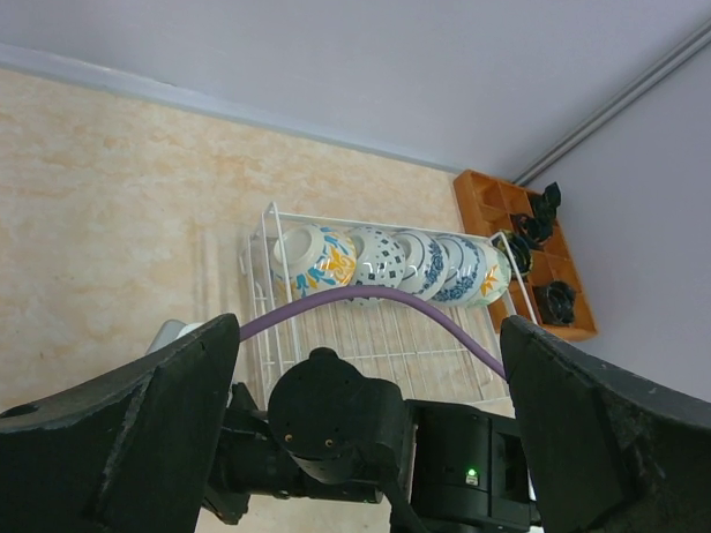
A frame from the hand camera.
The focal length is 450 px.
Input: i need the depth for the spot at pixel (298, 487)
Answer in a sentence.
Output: The camera is 11.5 inches from the spot at pixel (298, 487).
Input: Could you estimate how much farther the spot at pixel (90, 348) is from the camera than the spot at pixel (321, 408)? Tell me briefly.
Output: About 10.0 inches.
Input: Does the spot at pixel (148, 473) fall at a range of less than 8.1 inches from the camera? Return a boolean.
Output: true
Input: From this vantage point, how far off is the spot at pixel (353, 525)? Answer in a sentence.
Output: That's 21.3 inches.
